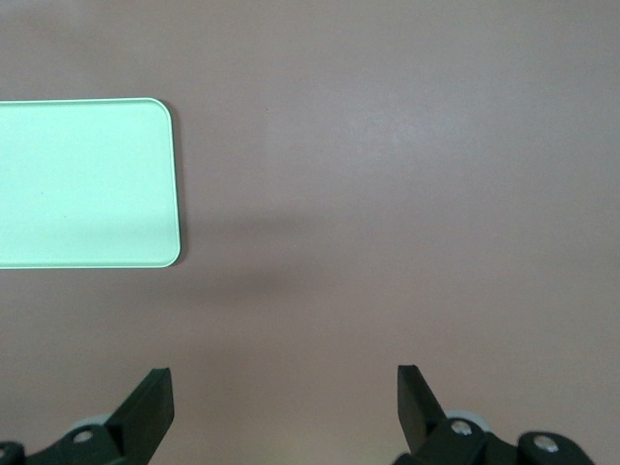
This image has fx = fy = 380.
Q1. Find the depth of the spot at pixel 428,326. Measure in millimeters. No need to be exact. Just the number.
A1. 631

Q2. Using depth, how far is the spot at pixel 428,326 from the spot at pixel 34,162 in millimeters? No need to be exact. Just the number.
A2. 691

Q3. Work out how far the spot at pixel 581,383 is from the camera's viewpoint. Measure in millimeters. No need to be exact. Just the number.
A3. 637

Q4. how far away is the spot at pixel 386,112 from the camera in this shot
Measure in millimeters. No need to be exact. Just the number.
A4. 574

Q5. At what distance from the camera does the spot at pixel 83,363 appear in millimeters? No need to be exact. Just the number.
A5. 671

